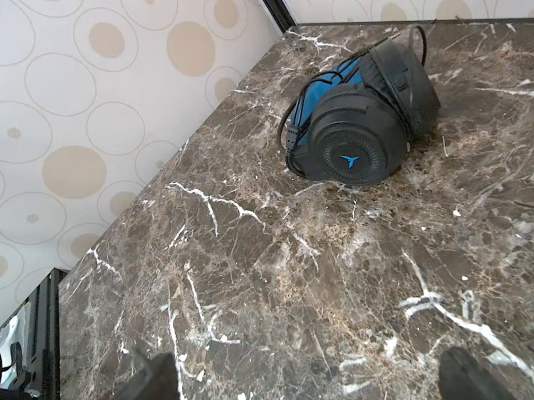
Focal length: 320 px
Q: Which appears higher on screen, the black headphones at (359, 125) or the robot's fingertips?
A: The black headphones at (359, 125)
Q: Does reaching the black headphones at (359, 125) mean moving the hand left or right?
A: Right
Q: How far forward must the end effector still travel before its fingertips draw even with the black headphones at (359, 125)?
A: 8.5 inches
